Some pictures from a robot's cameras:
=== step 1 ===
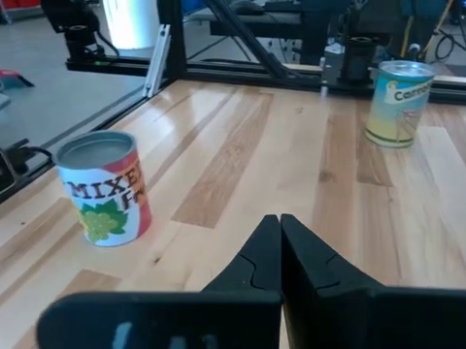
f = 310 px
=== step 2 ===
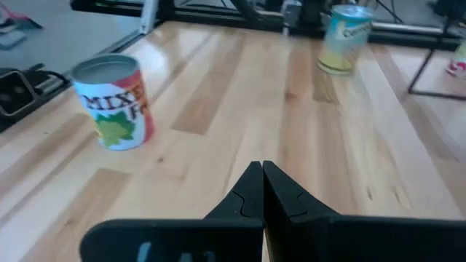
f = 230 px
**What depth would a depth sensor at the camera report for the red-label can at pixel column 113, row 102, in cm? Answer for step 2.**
22.0 centimeters.

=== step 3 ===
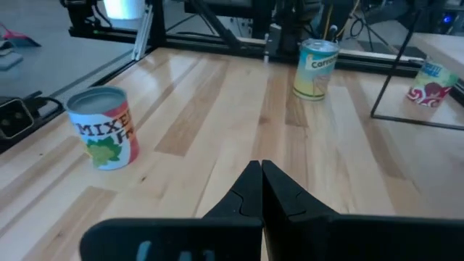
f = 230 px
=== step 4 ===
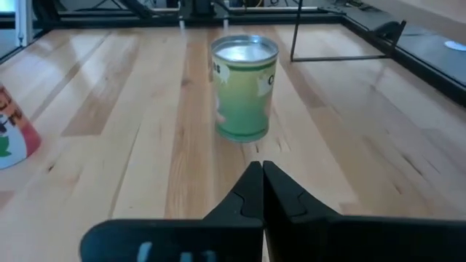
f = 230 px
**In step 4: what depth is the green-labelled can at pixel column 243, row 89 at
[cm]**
22.7 centimeters.

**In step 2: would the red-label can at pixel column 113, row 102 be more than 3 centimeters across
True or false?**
True.

